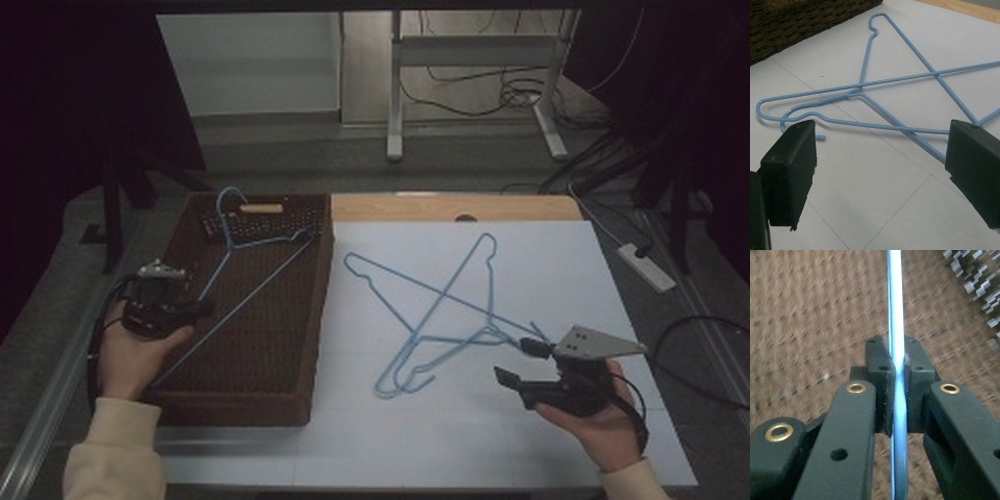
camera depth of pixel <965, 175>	90 millimetres
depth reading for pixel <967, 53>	324 millimetres
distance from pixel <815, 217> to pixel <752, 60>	252 millimetres
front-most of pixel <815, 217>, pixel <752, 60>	pixel <815, 217>
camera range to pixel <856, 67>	312 millimetres
